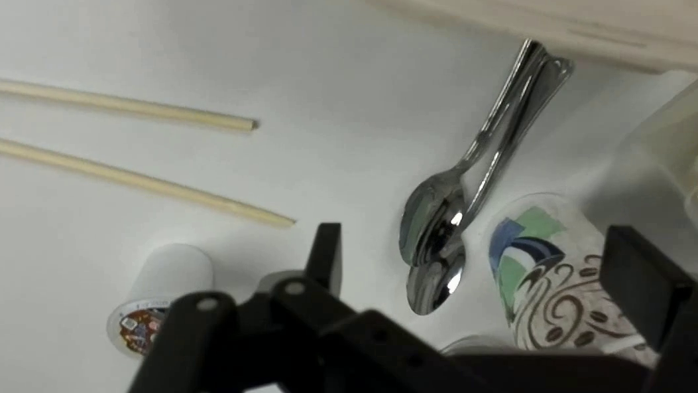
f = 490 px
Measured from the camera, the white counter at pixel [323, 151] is 25.1 centimeters away.
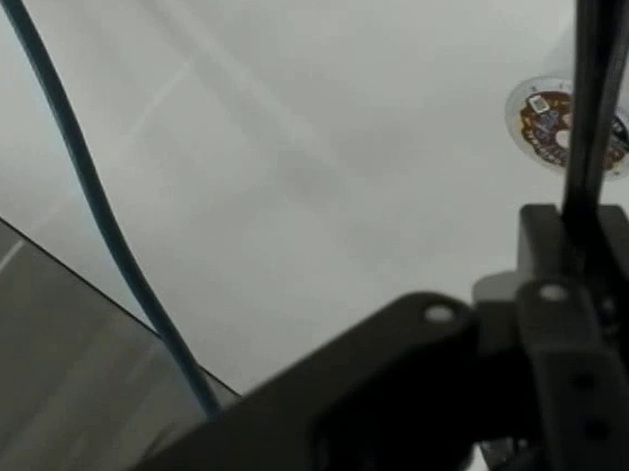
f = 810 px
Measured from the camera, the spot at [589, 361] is 9.9 centimeters away.
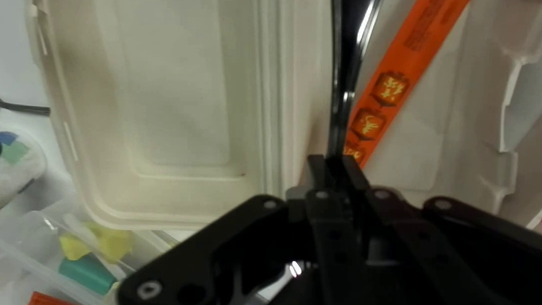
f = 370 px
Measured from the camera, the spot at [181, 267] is 9.2 centimeters away.
